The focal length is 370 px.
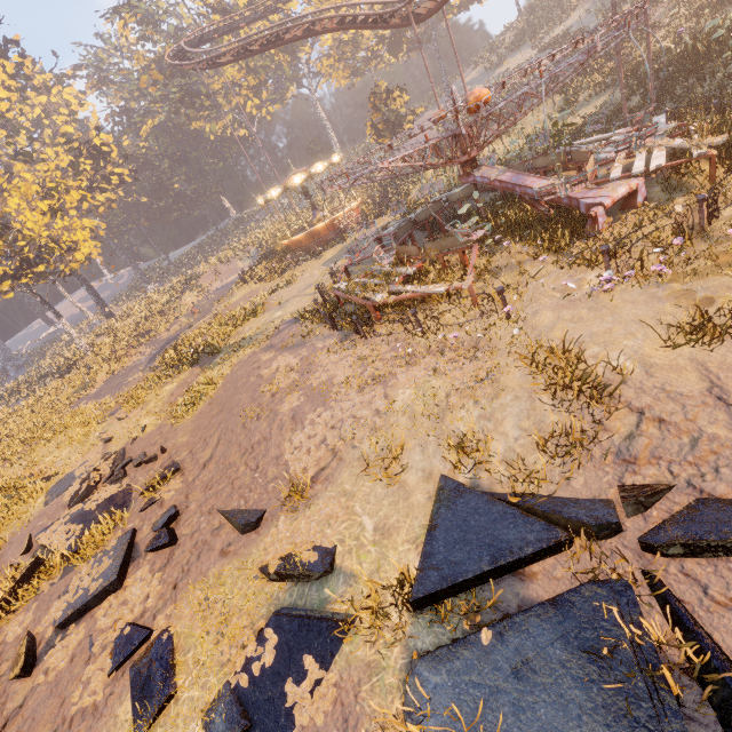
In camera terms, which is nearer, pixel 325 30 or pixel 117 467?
pixel 117 467

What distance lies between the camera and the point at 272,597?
5320 mm

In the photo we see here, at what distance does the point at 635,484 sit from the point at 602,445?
0.59 m

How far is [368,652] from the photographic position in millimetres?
4172

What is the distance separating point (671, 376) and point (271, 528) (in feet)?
21.6

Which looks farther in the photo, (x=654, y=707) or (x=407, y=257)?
(x=407, y=257)

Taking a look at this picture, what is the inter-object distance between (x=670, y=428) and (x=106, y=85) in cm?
9823

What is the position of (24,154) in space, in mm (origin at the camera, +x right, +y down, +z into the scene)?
(-33873, -20936, 36312)

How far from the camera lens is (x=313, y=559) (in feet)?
17.6

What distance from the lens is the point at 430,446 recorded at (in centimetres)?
623

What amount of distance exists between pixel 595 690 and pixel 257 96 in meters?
68.5

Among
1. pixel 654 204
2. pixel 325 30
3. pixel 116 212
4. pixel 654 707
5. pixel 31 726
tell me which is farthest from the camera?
pixel 116 212

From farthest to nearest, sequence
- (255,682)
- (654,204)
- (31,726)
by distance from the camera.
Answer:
(654,204) > (31,726) > (255,682)

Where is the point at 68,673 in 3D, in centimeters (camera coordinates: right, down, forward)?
(-480, 495, 590)

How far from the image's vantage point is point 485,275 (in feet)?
33.6

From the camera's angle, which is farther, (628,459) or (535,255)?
(535,255)

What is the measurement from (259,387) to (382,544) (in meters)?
7.00

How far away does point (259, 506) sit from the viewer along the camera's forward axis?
711 centimetres

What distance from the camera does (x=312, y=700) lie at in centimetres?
404

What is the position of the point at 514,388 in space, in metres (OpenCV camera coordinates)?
(2.46, 0.37, 6.08)

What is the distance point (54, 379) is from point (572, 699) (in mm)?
44918

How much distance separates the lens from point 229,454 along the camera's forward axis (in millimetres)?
9188

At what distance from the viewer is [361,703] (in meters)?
3.81
